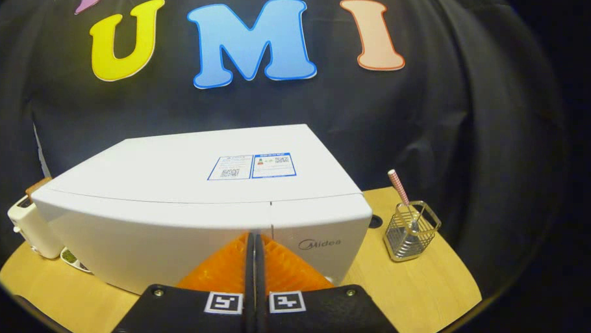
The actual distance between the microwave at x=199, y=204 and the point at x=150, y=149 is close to 21.1 centimeters.
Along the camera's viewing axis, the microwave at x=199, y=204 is 14.8 centimeters out.
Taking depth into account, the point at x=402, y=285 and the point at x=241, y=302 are 35.8 centimeters apart.
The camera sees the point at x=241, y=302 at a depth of 6.5 centimeters.
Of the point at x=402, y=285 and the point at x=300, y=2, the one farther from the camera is the point at x=300, y=2.
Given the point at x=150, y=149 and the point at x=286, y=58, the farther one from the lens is the point at x=286, y=58.
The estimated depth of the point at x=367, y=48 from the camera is 50.5 centimeters.
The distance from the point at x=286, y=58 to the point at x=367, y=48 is 24.7 centimeters.
